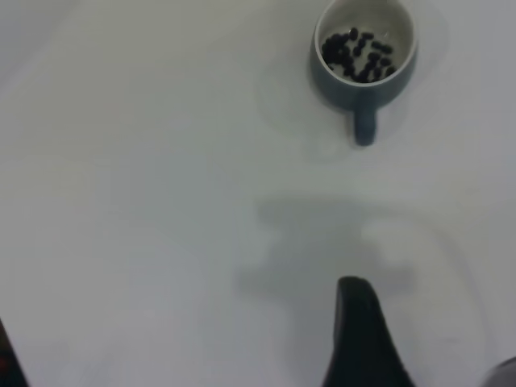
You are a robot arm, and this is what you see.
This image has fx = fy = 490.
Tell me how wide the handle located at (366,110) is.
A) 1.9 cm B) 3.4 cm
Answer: A)
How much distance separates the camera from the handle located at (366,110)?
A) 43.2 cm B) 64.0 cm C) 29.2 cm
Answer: A)
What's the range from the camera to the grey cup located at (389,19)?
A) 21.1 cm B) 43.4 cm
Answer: B)
